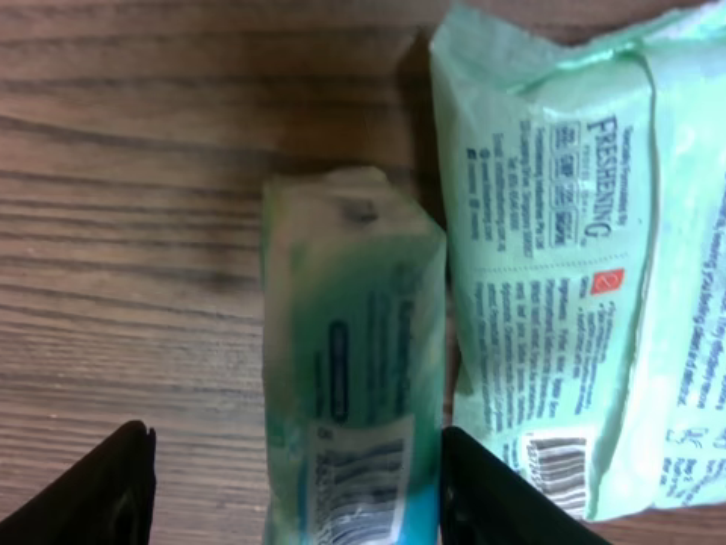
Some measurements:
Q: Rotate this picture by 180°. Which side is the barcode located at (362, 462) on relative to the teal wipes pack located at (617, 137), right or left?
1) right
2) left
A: 1)
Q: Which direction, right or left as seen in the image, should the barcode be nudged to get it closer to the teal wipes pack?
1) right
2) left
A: 1)
